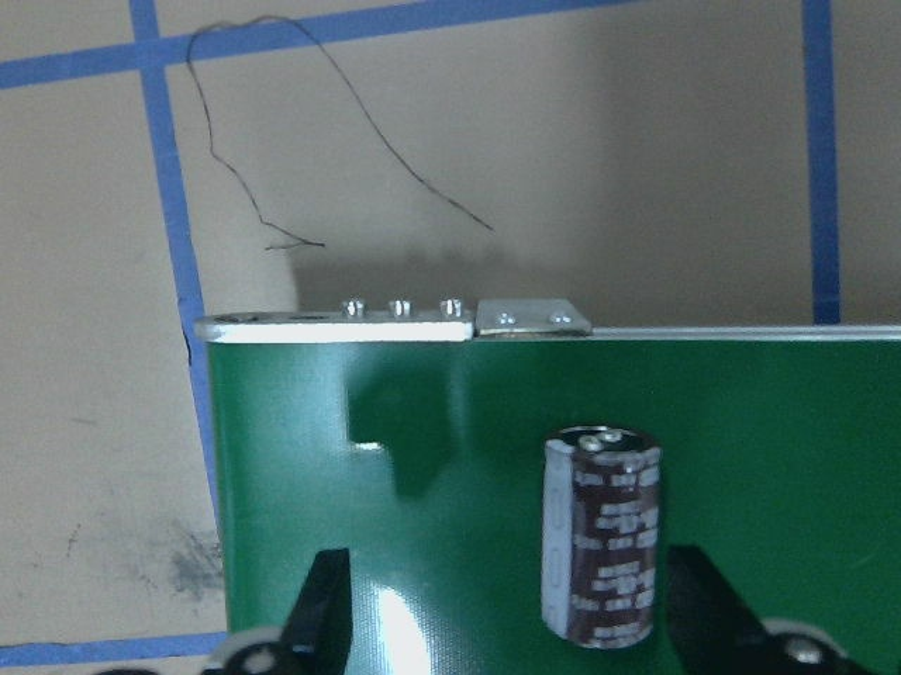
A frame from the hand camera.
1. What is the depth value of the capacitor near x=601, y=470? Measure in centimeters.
17.4
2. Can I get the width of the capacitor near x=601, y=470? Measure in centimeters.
3.1
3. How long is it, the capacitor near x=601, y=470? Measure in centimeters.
6.2
